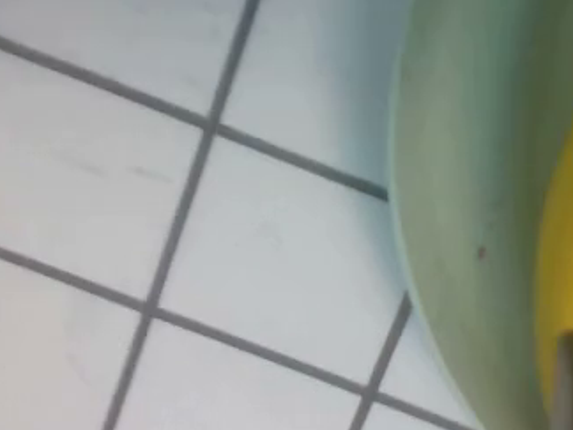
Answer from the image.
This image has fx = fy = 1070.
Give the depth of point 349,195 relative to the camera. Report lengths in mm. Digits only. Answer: 221
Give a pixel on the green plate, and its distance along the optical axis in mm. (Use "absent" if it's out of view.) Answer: 487,124, 207 mm
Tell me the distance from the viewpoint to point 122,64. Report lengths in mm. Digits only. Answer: 220
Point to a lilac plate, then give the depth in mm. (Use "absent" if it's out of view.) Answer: absent
